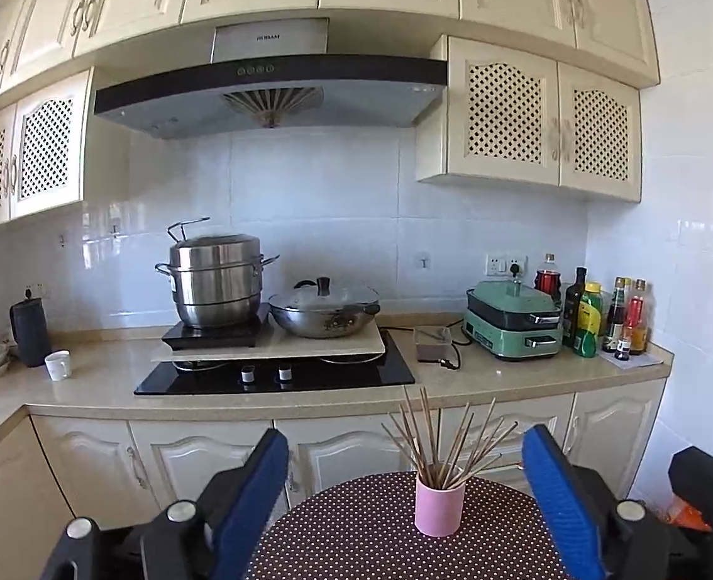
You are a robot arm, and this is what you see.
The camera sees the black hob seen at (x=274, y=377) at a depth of 99.5 cm.
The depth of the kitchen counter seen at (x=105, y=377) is 99.3 cm.
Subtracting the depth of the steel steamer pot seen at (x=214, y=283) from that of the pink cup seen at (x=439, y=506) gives -46.8 cm.
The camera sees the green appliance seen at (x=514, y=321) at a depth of 101.4 cm.
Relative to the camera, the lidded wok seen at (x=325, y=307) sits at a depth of 99.7 cm.
